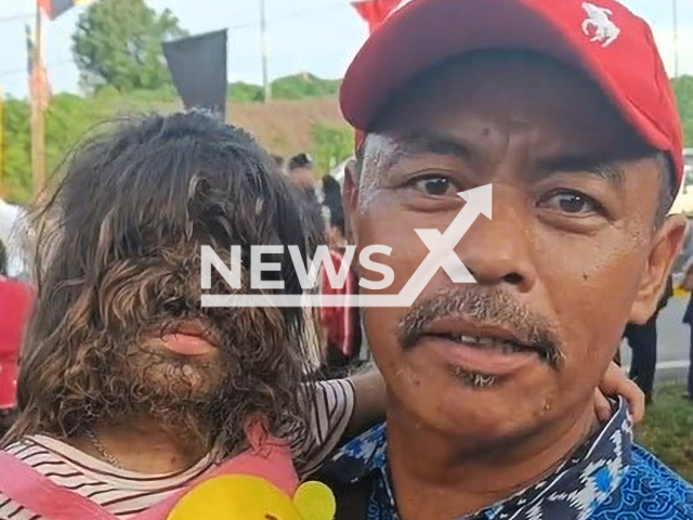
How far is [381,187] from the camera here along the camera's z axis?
1258 mm

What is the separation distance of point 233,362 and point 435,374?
38cm

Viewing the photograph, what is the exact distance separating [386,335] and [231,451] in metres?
0.38

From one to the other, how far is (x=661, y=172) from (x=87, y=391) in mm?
768

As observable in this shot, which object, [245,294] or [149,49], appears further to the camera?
[149,49]

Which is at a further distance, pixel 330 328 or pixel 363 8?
pixel 363 8

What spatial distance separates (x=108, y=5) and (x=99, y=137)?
3291 cm

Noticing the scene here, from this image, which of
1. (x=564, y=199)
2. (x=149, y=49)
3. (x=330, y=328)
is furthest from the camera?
(x=149, y=49)

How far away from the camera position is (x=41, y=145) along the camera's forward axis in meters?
17.6

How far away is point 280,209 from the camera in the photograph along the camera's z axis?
160 centimetres

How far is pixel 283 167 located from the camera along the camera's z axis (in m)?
1.85

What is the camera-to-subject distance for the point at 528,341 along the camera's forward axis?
1127mm

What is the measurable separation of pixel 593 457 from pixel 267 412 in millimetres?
475

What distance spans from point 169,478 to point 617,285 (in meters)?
0.63

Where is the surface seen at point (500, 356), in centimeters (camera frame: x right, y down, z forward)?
(16, 10, 113)

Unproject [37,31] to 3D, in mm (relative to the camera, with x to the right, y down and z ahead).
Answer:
(-4545, -3351, 16453)

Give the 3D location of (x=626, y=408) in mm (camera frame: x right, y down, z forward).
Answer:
(334, 178, 1337)

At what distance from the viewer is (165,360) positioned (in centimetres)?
142

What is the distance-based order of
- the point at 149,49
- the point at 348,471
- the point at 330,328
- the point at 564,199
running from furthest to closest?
the point at 149,49 > the point at 330,328 > the point at 348,471 > the point at 564,199

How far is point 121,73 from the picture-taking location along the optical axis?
31.1 metres

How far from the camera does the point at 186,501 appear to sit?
1348mm

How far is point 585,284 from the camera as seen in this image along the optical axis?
1146mm

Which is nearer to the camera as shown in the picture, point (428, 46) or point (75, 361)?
point (428, 46)
